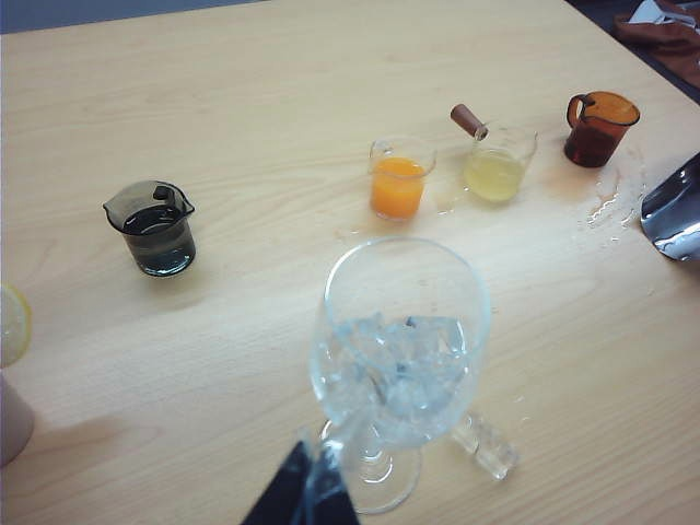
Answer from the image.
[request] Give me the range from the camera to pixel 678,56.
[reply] The camera is 94.3 inches from pixel 678,56.
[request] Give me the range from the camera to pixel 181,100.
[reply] The camera is 22.6 inches from pixel 181,100.
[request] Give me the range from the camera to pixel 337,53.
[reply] The camera is 25.8 inches from pixel 337,53.
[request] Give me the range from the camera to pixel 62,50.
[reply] The camera is 24.3 inches from pixel 62,50.
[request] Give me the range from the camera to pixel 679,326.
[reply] The camera is 17.0 inches from pixel 679,326.
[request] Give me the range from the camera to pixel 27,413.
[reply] The camera is 13.3 inches from pixel 27,413.
